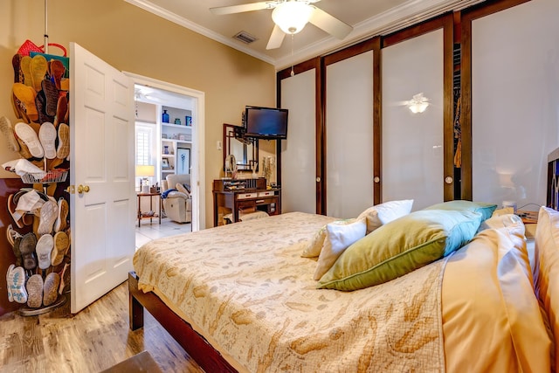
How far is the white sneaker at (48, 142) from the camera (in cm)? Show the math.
Edge pixels: (47, 122), (47, 159)
Real size across the line of sight ≈ 29.1 cm
Size in the image = 159 − 122 = 37 px
Focal length ≈ 260 px
Distance from the camera = focal length × real size ÷ size in the image = 260 × 29.1 ÷ 37 = 204.5 cm
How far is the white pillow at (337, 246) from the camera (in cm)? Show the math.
Edge pixels: (313, 276), (366, 224)
Real size across the line of sight ≈ 33.0 cm
Size in the image = √((366 − 313)² + (276 − 224)²) = 74 px
Distance from the camera = focal length × real size ÷ size in the image = 260 × 33.0 ÷ 74 = 115.9 cm
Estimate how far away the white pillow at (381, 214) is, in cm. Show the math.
Edge pixels: (366, 223), (413, 200)
Real size across the line of sight ≈ 27.9 cm
Size in the image = √((413 − 366)² + (223 − 200)²) = 52 px
Distance from the camera = focal length × real size ÷ size in the image = 260 × 27.9 ÷ 52 = 139.5 cm
